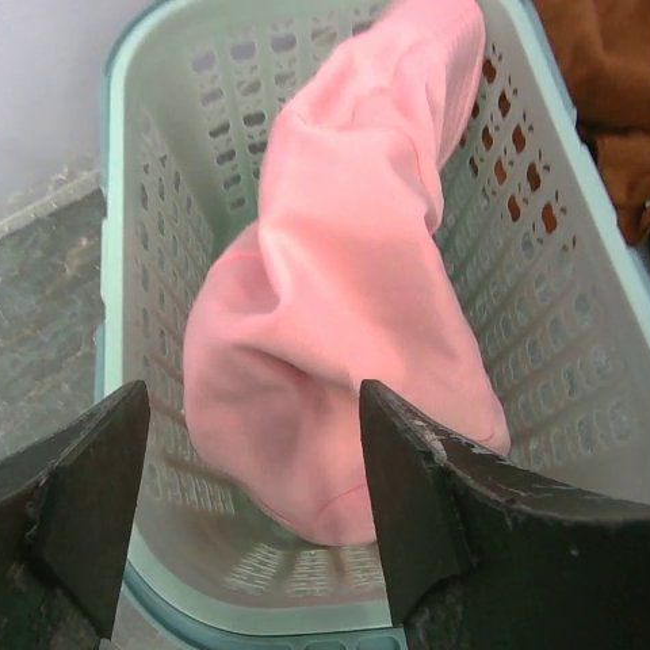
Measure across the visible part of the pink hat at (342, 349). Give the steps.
Real size ≈ 18.4 cm
Opposite edges: (325, 63), (354, 544)
Size in the image = √((354 - 325)² + (544 - 63)²) = 482 px
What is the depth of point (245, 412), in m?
0.18
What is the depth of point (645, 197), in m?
0.36
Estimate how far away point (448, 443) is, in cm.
9.8
